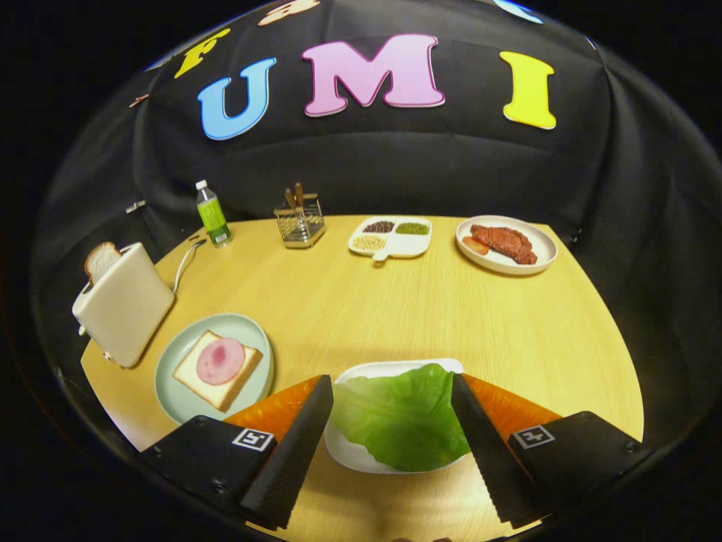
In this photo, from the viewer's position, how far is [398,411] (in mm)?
184

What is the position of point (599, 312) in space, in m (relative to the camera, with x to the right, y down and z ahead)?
(0.373, 0.073, 0.248)

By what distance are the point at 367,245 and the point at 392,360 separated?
0.28 m

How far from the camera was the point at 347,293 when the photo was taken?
0.39m

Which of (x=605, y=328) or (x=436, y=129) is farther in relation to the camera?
(x=436, y=129)

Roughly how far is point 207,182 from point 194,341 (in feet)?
2.43

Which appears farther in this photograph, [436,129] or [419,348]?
[436,129]

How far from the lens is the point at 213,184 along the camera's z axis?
0.74 meters

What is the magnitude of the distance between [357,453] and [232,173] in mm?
899

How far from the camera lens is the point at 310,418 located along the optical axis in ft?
0.32

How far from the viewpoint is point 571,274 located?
33.4 cm

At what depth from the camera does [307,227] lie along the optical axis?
52.5cm

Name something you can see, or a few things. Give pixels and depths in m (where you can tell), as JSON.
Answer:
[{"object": "toaster", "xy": [127, 305]}, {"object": "table", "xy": [389, 309], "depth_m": 0.346}, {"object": "greens", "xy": [401, 414], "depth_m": 0.181}, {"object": "white tray", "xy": [389, 370], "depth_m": 0.245}, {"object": "pale green plate", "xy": [254, 339], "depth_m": 0.302}, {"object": "bread", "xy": [189, 373]}]

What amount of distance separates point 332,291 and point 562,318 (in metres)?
0.36

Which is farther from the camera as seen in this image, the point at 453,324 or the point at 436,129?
the point at 436,129

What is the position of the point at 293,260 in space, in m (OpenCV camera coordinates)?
(-0.142, -0.027, 0.505)

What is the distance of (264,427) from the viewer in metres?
0.08

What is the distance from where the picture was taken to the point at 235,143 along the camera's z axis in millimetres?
625
